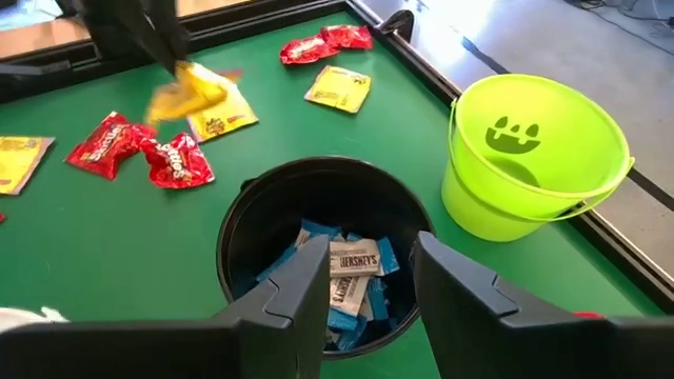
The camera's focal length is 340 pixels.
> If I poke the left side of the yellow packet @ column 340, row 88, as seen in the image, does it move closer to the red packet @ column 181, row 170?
No
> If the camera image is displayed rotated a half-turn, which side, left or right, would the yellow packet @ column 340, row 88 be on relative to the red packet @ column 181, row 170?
Left
